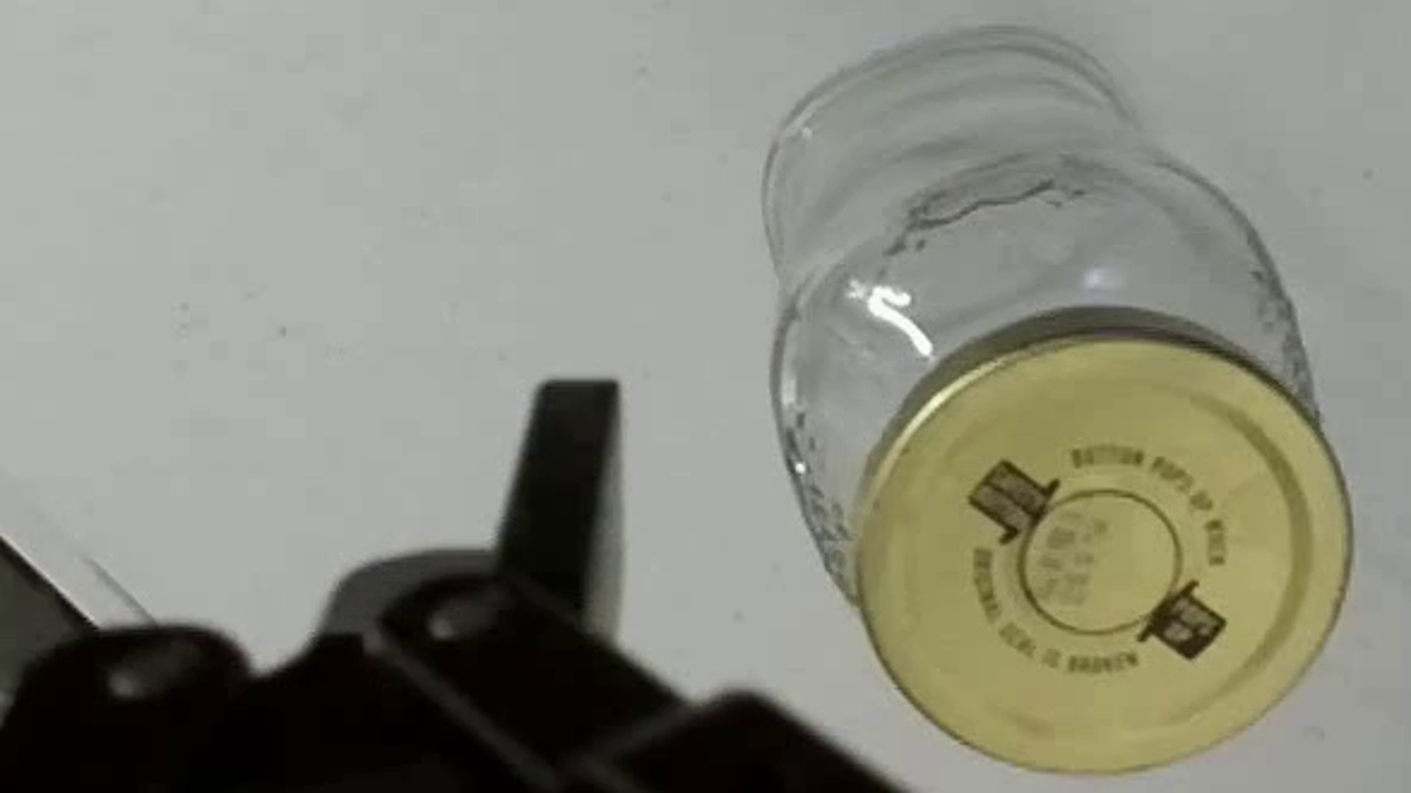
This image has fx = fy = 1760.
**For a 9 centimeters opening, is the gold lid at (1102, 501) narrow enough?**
Yes.

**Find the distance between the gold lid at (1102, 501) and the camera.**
229 millimeters.

